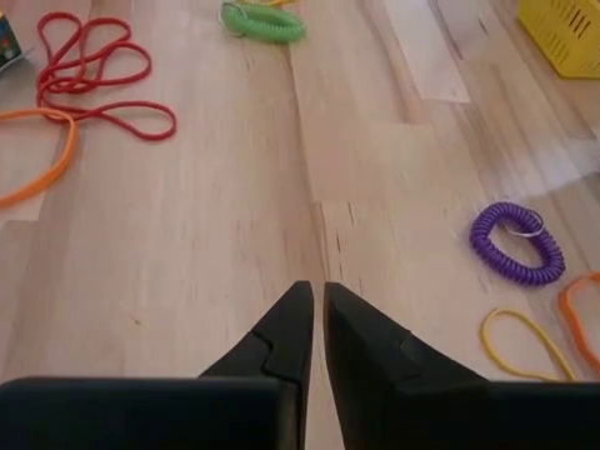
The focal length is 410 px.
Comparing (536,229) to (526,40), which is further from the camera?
(526,40)

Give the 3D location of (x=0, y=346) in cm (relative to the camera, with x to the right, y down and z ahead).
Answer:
(-12.1, 4.9, 15.8)

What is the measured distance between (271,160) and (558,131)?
22.3 centimetres

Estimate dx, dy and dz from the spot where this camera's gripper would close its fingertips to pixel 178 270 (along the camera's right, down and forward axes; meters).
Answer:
(-0.064, 0.003, 0.081)

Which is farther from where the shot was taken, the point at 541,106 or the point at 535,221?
the point at 541,106

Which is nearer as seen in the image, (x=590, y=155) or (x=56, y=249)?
(x=56, y=249)

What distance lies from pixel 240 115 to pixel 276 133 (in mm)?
26

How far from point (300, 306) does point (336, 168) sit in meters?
0.166

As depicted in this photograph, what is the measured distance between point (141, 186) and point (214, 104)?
75mm

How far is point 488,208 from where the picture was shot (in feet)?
0.798

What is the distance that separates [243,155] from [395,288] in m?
0.112

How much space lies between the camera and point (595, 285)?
0.236 meters

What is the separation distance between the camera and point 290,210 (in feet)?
0.726

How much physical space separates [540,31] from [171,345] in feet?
1.279

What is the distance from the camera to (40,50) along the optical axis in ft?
0.805

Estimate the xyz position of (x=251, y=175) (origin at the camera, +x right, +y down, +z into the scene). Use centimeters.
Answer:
(-2.7, -2.8, 22.8)

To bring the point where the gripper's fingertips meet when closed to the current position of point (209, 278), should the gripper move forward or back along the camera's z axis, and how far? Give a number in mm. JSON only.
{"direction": "forward", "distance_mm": 82}

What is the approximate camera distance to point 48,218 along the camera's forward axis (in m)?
0.190

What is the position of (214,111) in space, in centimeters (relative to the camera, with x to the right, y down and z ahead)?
(-5.3, -6.9, 24.8)

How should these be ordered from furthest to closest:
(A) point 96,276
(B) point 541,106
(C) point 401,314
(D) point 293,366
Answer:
1. (B) point 541,106
2. (C) point 401,314
3. (A) point 96,276
4. (D) point 293,366

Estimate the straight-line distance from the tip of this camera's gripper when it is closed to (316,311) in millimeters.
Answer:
87

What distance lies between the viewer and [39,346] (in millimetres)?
161

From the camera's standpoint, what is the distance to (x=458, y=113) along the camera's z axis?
29.5 cm

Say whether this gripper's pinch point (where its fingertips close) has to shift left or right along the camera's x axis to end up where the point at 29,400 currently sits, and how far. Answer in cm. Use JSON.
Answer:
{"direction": "left", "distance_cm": 2.9}

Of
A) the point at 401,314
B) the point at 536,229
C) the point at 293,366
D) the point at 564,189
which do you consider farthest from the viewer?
the point at 564,189

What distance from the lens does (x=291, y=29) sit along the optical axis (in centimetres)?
29.6

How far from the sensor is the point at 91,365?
16.2cm
